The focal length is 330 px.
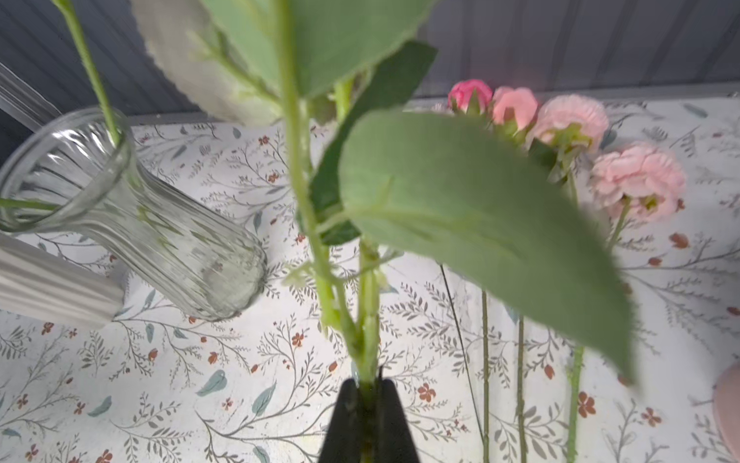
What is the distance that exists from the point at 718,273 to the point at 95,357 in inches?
25.70

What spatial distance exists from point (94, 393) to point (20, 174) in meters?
0.27

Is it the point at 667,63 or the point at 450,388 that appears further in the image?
the point at 667,63

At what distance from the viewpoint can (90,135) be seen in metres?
0.23

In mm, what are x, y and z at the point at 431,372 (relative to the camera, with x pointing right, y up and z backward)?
(57, -121, -314)

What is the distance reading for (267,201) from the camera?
44.7 centimetres

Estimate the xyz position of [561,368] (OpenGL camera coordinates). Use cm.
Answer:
(16.7, -11.0, -29.3)

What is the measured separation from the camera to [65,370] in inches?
15.76

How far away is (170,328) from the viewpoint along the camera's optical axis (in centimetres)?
39.4

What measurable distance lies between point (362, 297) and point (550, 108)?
0.36m

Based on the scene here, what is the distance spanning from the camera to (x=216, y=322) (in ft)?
1.26

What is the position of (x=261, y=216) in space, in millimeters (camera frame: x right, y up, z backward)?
(-143, 20, -438)

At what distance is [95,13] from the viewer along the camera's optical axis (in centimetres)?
45.2

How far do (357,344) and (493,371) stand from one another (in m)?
0.26

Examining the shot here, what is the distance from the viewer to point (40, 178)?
22.7 cm

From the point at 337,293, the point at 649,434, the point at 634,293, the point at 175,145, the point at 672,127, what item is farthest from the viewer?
the point at 175,145

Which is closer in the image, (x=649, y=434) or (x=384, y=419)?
(x=384, y=419)

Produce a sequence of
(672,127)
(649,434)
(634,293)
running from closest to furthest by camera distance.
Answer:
(649,434) < (634,293) < (672,127)

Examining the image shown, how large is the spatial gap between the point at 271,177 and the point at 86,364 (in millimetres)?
296

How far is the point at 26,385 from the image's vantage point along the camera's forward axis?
0.40 metres

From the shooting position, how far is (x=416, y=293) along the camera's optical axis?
0.35 m

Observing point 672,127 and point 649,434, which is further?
point 672,127

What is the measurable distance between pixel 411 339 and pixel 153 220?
0.24 metres
